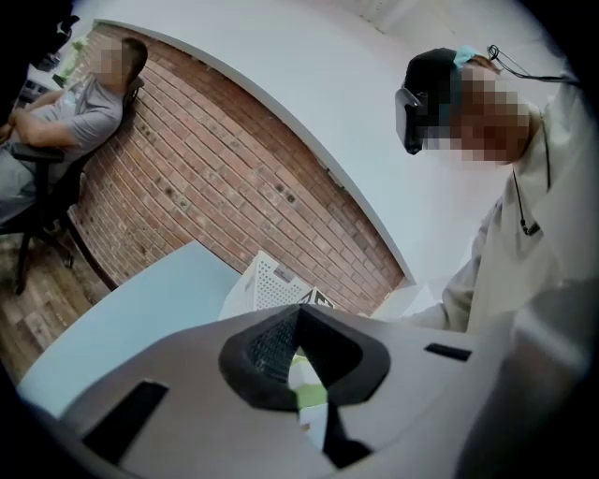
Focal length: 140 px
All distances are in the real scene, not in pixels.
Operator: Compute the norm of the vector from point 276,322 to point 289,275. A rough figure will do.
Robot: 43 centimetres
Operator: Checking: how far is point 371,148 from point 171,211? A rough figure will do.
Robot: 97 centimetres
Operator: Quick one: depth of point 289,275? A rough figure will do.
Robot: 50 centimetres
